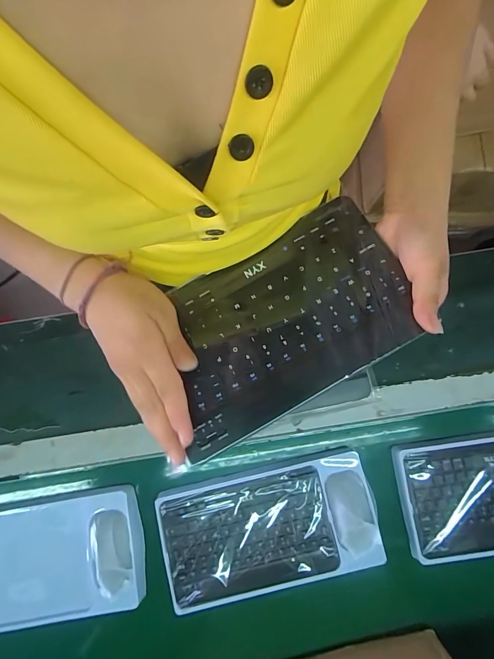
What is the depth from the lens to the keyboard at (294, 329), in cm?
31.0
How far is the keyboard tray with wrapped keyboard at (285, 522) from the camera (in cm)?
52.4
